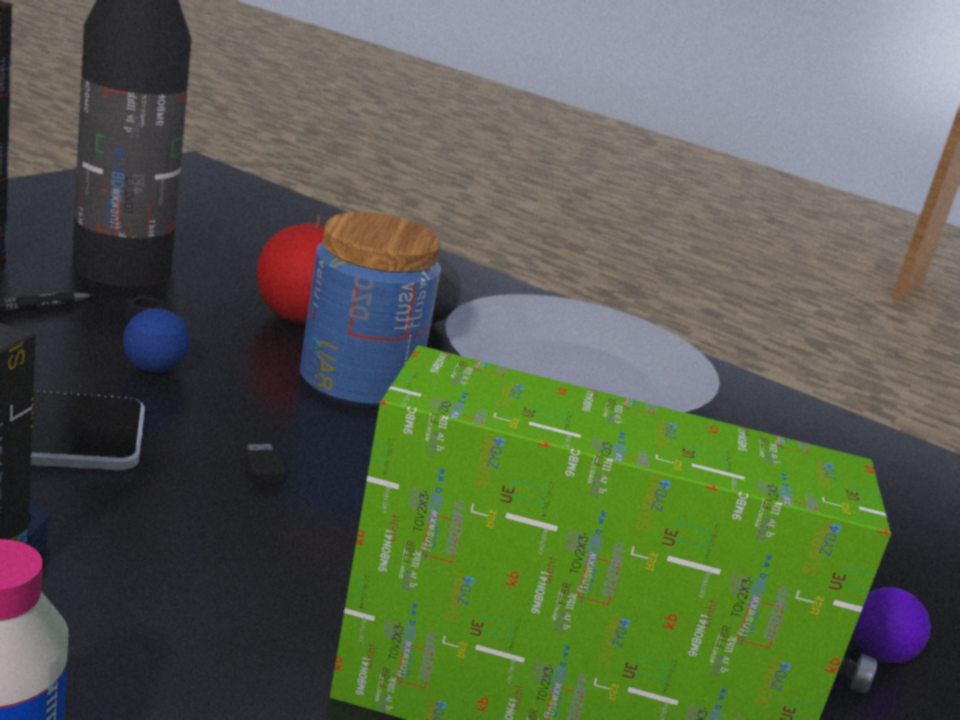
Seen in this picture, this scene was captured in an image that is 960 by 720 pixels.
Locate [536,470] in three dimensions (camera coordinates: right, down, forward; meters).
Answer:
(0.022, 0.044, 0.467)

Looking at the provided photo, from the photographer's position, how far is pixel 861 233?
13.723 feet

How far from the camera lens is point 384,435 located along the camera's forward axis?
47.4 cm

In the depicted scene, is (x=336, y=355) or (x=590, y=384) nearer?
(x=336, y=355)

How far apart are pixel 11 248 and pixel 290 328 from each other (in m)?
0.24

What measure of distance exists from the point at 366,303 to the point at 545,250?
8.528 ft

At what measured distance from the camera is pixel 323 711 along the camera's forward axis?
52.2cm

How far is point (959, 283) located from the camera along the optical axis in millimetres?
3827

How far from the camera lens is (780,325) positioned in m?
3.12

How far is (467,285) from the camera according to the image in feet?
3.43

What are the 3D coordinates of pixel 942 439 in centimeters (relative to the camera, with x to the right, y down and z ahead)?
(103.4, 17.8, 263.0)

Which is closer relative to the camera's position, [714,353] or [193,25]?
[714,353]

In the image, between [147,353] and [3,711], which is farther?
[147,353]

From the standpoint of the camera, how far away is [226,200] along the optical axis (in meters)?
1.13

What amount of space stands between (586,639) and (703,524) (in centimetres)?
7.4

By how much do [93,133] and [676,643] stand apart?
592 millimetres

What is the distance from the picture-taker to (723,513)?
45.9 cm
